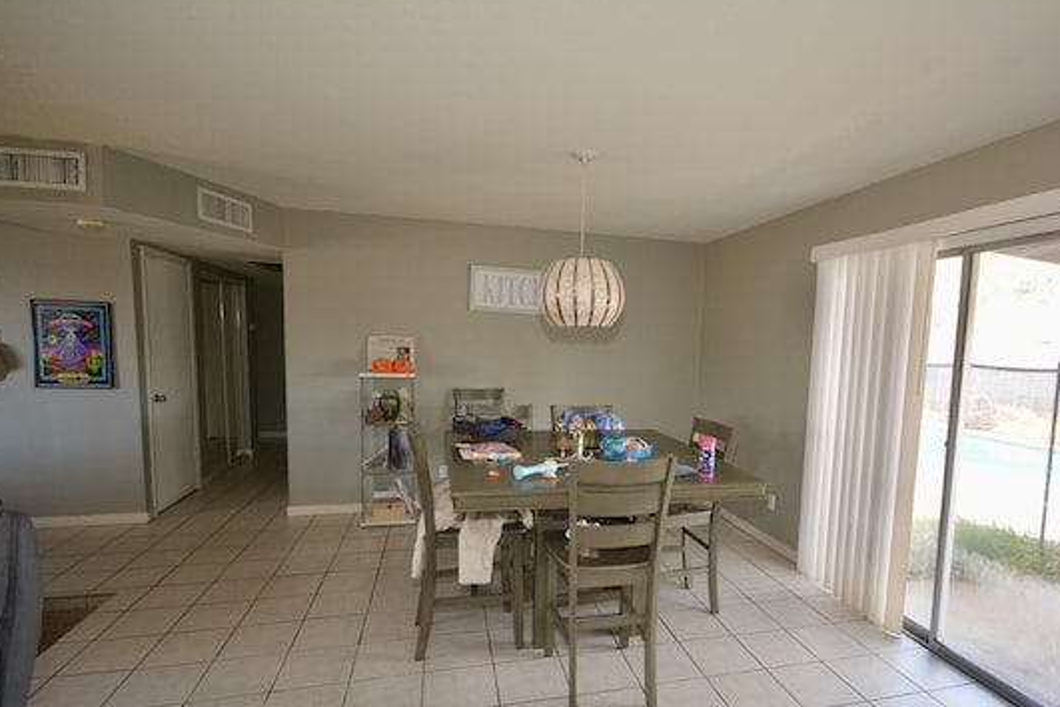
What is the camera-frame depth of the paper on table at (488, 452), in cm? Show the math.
Edges: (457, 450), (521, 452)
Real size across the view ≈ 35.3 cm
Size in the image = √((521 − 457)² + (452 − 450)²) = 64 px
Focal length ≈ 560 px
Depth = focal length × real size / size in the image = 560 × 35.3 / 64 = 308.9 cm
